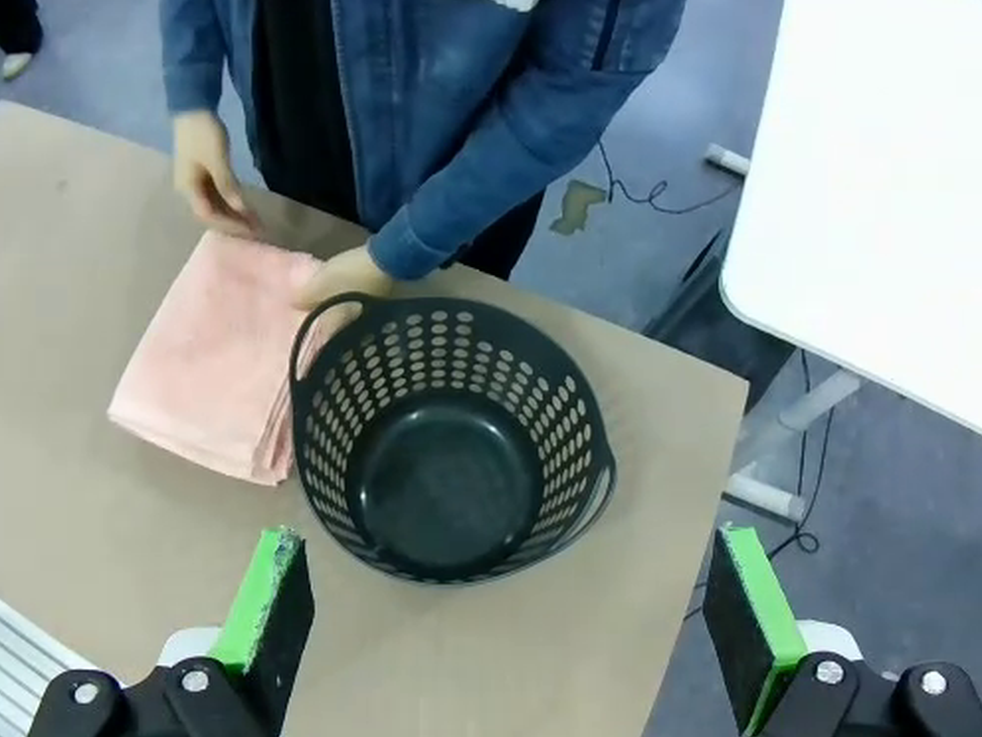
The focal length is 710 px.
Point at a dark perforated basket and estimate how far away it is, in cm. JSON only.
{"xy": [454, 458], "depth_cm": 75.1}
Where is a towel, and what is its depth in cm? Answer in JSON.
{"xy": [204, 387], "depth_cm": 71.0}
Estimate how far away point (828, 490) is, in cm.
168.3
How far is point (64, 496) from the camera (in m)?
0.70
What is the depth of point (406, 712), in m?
0.65
